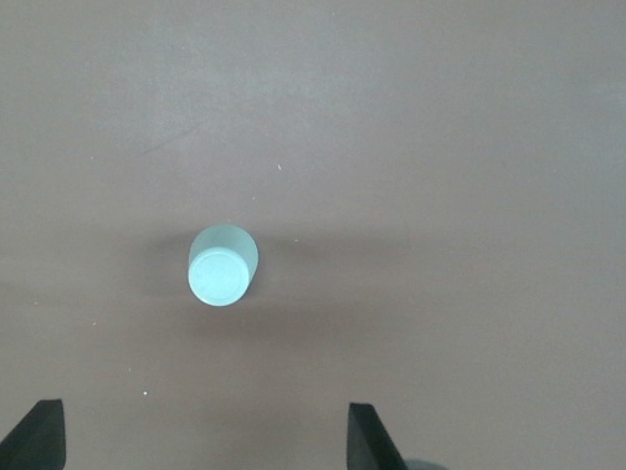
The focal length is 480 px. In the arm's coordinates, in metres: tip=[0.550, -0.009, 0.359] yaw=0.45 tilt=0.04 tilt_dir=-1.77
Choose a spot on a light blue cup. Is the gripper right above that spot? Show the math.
Light blue cup: pixel (224, 255)
Going straight down, the gripper lands at: (235, 260)
Offset right in the image ≈ -0.010 m
Offset up in the image ≈ 0.004 m
Image right, in the arm's axes = (cos(yaw), sin(yaw)) = (cos(0.45), sin(0.45)) = (0.900, 0.435)
Image up, in the arm's axes = (-sin(yaw), cos(yaw)) = (-0.435, 0.900)
Move = offset right · image right + offset up · image up = -0.010 · (0.900, 0.435) + 0.004 · (-0.435, 0.900) = (-0.011, -0.001) m
Target = tip + move = (0.550, -0.009) + (-0.011, -0.001) = (0.539, -0.010) m
Length of the move = √((-0.011)² + (-0.001)²) = 0.011 m
Lined up (within 0.02 m)? 0.011 < 0.02, so yes
